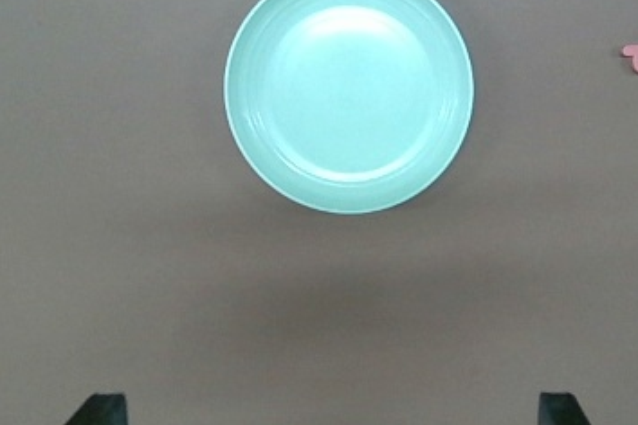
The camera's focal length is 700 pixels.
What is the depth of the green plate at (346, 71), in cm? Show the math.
True size: about 19.5 cm
Edge pixels: (226, 90), (473, 90)
Apparent size = 473 - 226 = 247 px
Distance = focal length * true size / apparent size = 700 * 19.5 / 247 = 55.3 cm
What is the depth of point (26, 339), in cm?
60.9
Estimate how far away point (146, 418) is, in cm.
62.1
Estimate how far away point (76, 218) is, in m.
0.59
